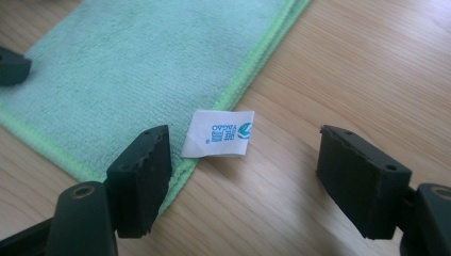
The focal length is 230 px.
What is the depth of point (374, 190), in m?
0.062
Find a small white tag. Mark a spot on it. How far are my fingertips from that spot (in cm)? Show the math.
Where the fingertips would meet: at (243, 141), depth ~ 11.2 cm
Small white tag: at (218, 136), depth ~ 9.2 cm
Forward = object depth - fingertip depth = 9.2 - 11.2 = -2.0 cm
Right of the fingertips ~ -1.1 cm
Down from the fingertips ~ -0.3 cm
Total distance = sqrt(forward**2 + right**2 + down**2) = sqrt((-2.0)**2 + (-1.1)**2 + (-0.3)**2) = 2.3 cm
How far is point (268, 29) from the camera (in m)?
0.140
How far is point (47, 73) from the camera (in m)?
0.120
